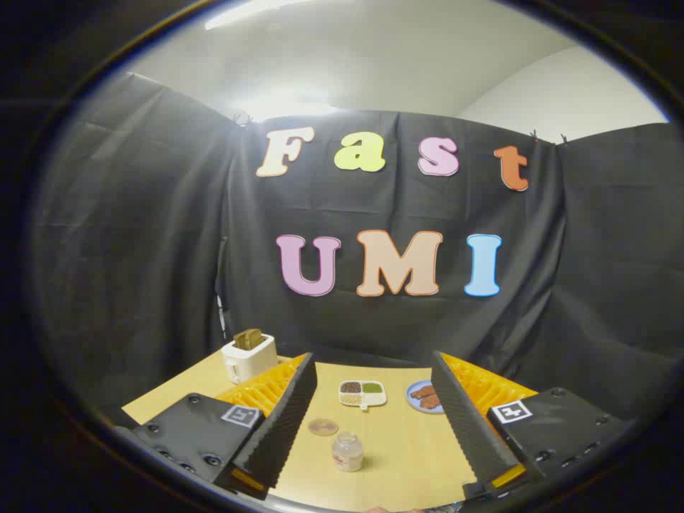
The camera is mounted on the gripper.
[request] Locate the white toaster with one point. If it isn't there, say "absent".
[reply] (248,358)
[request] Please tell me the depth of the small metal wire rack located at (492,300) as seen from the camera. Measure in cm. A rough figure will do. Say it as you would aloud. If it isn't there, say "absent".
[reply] absent
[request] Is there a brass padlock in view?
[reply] nope
